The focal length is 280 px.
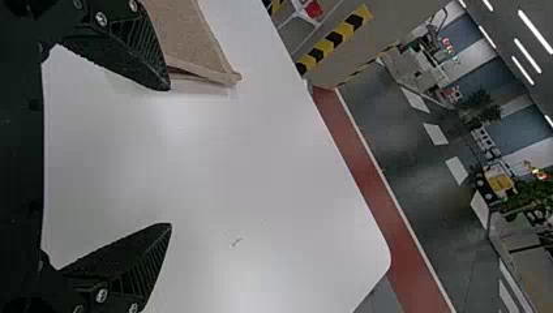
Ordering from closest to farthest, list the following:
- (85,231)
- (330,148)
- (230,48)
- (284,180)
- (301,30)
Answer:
(85,231) → (284,180) → (230,48) → (330,148) → (301,30)

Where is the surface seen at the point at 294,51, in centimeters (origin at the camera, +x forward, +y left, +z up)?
(240.1, -11.4, 88.2)

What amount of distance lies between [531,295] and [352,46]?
17.816ft

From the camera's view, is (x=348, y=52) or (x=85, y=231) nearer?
(x=85, y=231)

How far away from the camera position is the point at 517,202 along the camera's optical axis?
657.1 cm

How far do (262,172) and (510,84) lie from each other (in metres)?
13.474

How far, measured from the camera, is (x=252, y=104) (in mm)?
426

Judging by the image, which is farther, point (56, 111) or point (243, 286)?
point (243, 286)

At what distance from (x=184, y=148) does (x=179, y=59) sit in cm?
10.6

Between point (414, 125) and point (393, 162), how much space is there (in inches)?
92.31

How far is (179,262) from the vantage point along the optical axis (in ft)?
0.783

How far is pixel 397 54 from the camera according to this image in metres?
5.919

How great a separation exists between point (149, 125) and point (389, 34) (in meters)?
2.637

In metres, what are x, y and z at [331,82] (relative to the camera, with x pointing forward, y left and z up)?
(2.868, -0.519, 0.735)

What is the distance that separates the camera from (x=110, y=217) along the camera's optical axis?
21.9 cm

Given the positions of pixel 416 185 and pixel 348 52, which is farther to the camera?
pixel 416 185

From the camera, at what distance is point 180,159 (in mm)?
290

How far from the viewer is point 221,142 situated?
343 millimetres

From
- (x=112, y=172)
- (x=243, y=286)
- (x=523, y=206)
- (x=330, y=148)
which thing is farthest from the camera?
(x=523, y=206)

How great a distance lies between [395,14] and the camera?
2.217 metres

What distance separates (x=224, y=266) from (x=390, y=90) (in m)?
5.693

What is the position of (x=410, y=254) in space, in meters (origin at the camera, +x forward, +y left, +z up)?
(2.471, -1.136, -0.875)

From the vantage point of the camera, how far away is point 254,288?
279 millimetres
